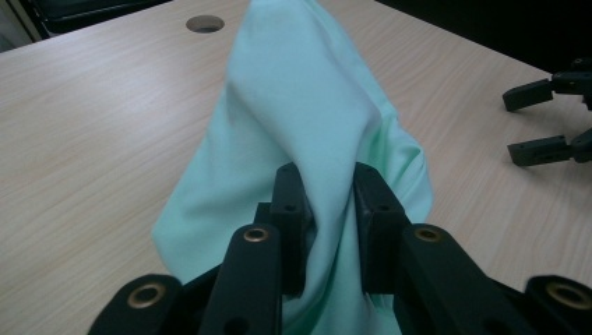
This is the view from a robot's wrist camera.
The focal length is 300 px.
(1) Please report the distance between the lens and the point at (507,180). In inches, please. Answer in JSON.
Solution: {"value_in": 10.6}
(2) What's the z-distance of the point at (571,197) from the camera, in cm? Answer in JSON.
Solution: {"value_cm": 26.2}
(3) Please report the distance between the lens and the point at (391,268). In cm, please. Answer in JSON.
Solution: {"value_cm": 7.9}
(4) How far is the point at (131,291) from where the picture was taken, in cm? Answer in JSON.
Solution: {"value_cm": 5.7}
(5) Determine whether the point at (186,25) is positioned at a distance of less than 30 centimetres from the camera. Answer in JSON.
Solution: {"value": false}
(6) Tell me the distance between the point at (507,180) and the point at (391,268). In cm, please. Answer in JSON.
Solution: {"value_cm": 25.1}
